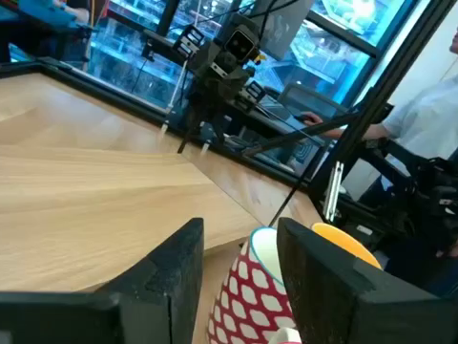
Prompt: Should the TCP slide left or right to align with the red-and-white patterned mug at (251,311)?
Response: right

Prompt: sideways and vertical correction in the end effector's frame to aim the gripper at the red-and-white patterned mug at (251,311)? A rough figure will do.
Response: 1 in right; 5 in down

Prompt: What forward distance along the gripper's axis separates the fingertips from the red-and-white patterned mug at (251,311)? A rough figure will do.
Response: 4 in

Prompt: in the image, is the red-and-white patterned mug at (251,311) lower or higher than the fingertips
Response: lower

